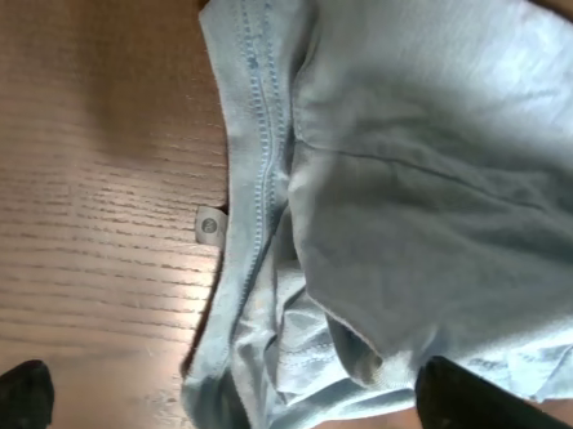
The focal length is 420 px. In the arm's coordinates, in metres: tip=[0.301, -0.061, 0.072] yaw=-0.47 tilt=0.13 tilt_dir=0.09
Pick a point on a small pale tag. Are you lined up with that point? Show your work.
Small pale tag: at (211, 218)
Spot straight below the gripper: (211, 237)
Offset right in the image ≈ 0.000 m
Offset up in the image ≈ 0.009 m
Image right, in the arm's axes = (cos(yaw), sin(yaw)) = (cos(-0.47), sin(-0.47)) = (0.892, -0.453)
Image up, in the arm's axes = (-sin(yaw), cos(yaw)) = (0.453, 0.892)
Move = offset right * image right + offset up * image up = 0.000 * (0.892, -0.453) + 0.009 * (0.453, 0.892) = (0.004, 0.008) m
Target = tip + move = (0.301, -0.061) + (0.004, 0.008) = (0.305, -0.053) m
Distance to move = sqrt(0.004^2 + 0.008^2) = 0.009 m
Lined up (within 0.02 m)? 0.009 < 0.02, so yes
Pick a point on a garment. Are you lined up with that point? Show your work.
Garment: at (434, 117)
Spot straight below the gripper: (211, 237)
Offset right in the image ≈ 0.085 m
Offset up in the image ≈ 0.049 m
Image right, in the arm's axes = (cos(yaw), sin(yaw)) = (cos(-0.47), sin(-0.47)) = (0.892, -0.453)
Image up, in the arm's axes = (-sin(yaw), cos(yaw)) = (0.453, 0.892)
Move = offset right * image right + offset up * image up = 0.085 * (0.892, -0.453) + 0.049 * (0.453, 0.892) = (0.098, 0.005) m
Target = tip + move = (0.301, -0.061) + (0.098, 0.005) = (0.399, -0.056) m
Distance to move = sqrt(0.098^2 + 0.005^2) = 0.098 m
Lined up (within 0.02 m)? 0.098 >= 0.02, so no
